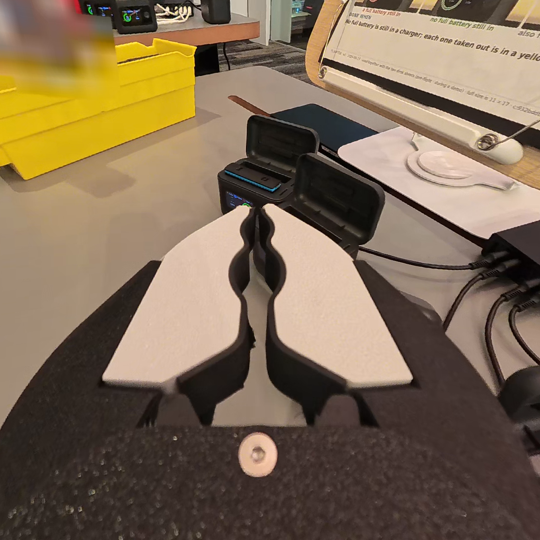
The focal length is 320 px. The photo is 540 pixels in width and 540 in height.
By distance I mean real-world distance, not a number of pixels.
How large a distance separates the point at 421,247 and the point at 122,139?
1.330 ft

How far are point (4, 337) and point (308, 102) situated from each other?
0.543 meters

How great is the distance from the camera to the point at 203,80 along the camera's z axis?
2.083ft

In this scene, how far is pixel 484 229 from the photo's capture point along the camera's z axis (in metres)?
0.312

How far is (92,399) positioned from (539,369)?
14.9 cm

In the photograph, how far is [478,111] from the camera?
227 mm

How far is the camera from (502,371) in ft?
0.733

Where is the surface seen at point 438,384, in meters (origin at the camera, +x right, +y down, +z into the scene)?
(0.033, 0.021, 0.068)

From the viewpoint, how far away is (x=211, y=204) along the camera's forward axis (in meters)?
0.339

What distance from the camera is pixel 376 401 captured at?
65mm

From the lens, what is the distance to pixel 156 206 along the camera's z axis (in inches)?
13.23

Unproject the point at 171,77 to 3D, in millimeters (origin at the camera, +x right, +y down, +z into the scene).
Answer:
(-144, -281, 424)

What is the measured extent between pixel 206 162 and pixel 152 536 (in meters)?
0.402

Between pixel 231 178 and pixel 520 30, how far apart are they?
23.4cm

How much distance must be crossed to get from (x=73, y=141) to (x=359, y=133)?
1.295 ft

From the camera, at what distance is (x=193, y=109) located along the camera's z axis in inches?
19.30

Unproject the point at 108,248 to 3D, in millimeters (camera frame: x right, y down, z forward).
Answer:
(-151, -23, 292)

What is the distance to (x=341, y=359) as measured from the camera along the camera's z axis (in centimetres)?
7.2
